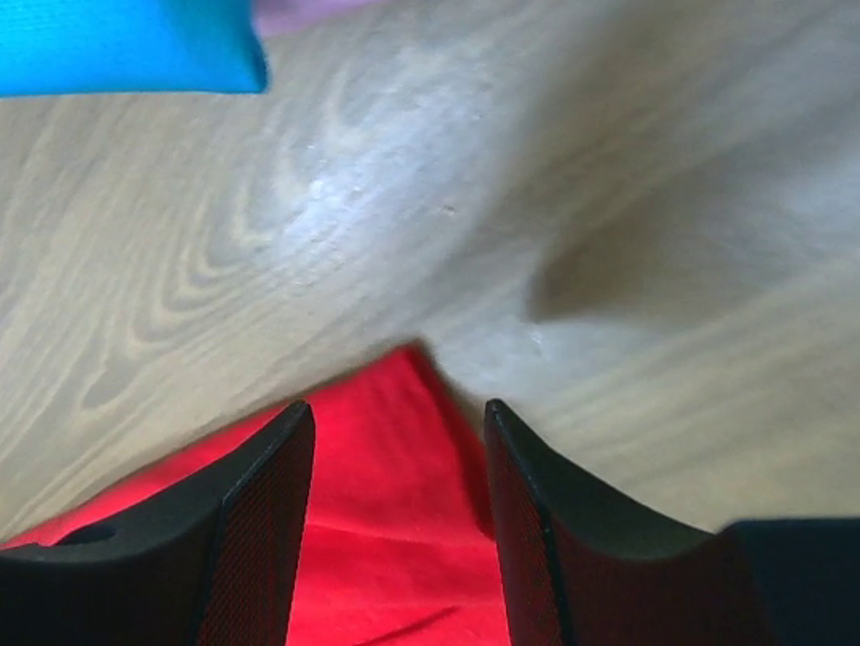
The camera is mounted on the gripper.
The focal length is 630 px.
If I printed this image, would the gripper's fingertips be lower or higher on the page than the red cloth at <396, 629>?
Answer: Higher.
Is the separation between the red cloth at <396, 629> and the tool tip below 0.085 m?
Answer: Nope.
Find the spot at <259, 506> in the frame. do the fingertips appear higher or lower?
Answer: Higher.
